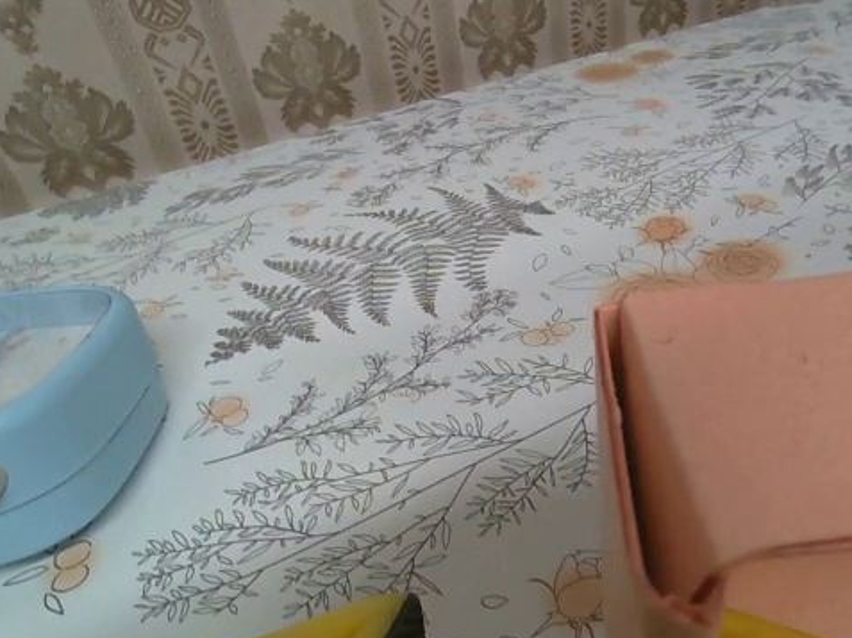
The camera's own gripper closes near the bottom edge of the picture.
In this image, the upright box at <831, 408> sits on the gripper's right.
